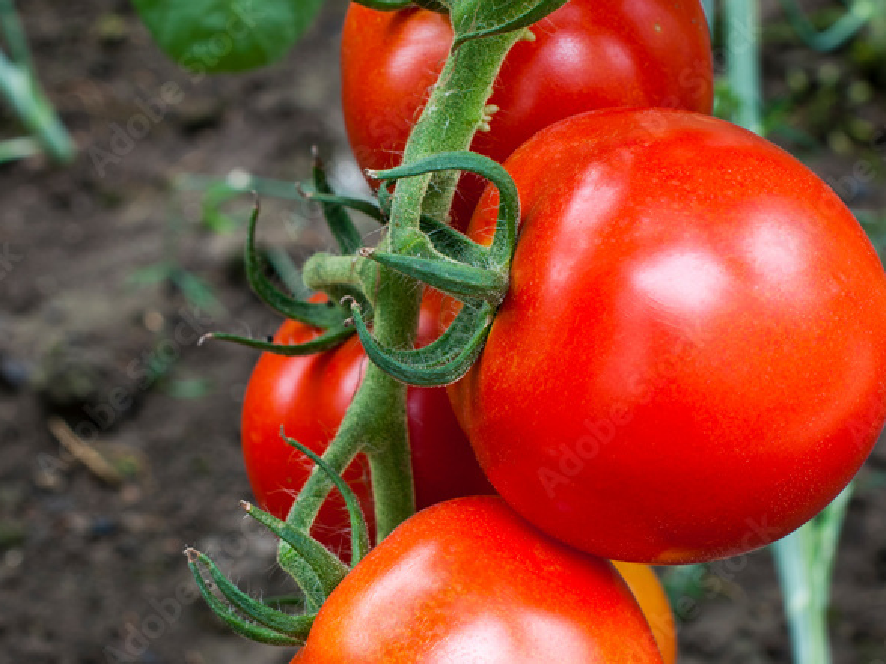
Q: Range to the tomato sepal near (436, 354)? Reply in plain English.
A: About 10.2 in from the camera.
Q: Range to the red tomato near (675, 341)? Reply in plain English.
A: About 9.6 in from the camera.
Q: Range to the green tomato stem near (403, 294)? Reply in plain English.
A: About 10.6 in from the camera.
Q: Range to the green calyx near (293, 562)? Reply in plain English.
A: About 10.8 in from the camera.
Q: Range to the spot at pixel (525, 511)? Reply in plain English.
A: About 10.4 in from the camera.
Q: Range to the spot at pixel (740, 262)? Reply in plain English.
A: About 9.7 in from the camera.
Q: The spot at pixel (312, 401) — depth? Reply in plain English.
A: About 12.4 in.
Q: How far is the spot at pixel (749, 303) from me, looking through this camera? Reply in plain English.
A: Approximately 9.6 in.
